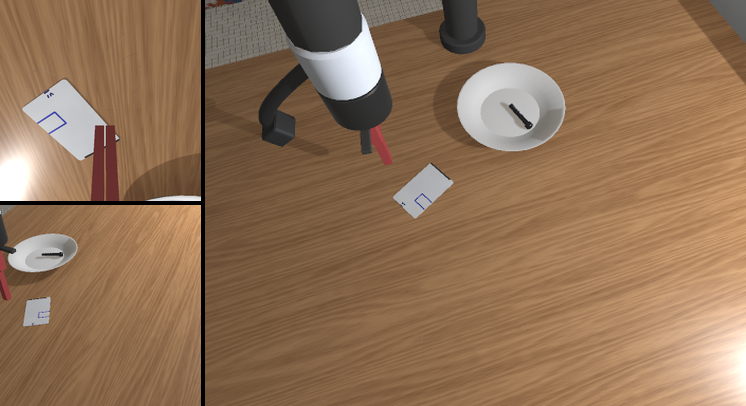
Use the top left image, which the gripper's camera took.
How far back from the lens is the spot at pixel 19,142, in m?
0.213
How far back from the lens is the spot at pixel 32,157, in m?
0.224
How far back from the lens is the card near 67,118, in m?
0.194
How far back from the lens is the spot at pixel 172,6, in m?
0.142
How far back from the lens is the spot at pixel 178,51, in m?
0.159
